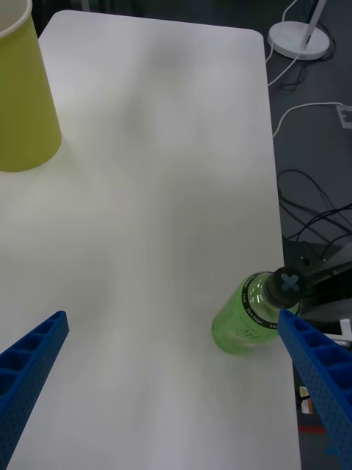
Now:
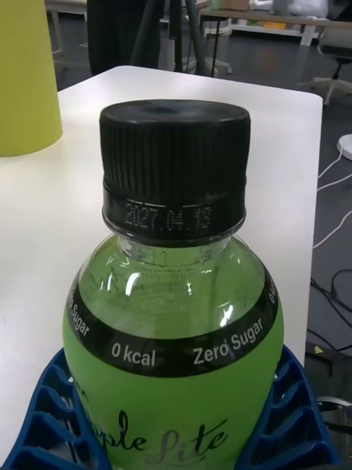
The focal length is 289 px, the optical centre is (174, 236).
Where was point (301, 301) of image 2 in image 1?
[277, 241]
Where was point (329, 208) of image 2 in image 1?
hidden
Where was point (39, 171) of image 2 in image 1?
[66, 180]
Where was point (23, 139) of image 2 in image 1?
[39, 155]
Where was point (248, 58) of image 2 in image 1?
out of view
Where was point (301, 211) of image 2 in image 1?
[265, 173]
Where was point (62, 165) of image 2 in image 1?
[80, 170]
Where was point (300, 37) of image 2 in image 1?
out of view
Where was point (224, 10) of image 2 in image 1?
out of view
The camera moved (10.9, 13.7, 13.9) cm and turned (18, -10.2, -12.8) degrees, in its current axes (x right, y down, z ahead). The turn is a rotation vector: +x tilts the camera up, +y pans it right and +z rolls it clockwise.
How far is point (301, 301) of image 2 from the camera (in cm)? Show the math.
In image 1: (277, 241)
Lens distortion: small
With the camera's turn undone = (277, 241) rotated by (-18, 10.2, 12.8) degrees = (335, 374)
Parallax in y = 374 - 301 = 73 px
Pixels from centre = 374 - 236 = 138 px
Depth = (focal length · move down - pixels from centre · move ahead) / parallax = (289 · 13.7 - 138 · 13.9) / 73 = (3959.3 - 1918.2) / 73 = 2041.1 / 73 = 28.0 cm
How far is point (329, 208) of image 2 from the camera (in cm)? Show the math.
In image 1: hidden, so can't triangulate
Depth ≈ 168.6 cm
